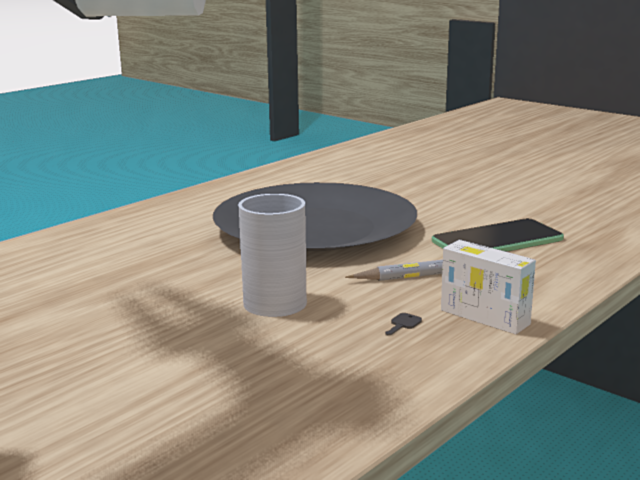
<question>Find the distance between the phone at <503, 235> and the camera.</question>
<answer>104.4 cm</answer>
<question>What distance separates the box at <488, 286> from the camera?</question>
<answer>81.8 cm</answer>
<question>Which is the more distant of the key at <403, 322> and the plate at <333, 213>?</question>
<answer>the plate</answer>
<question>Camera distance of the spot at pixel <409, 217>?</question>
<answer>107.2 cm</answer>
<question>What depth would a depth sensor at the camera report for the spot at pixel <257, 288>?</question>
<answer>84.9 cm</answer>
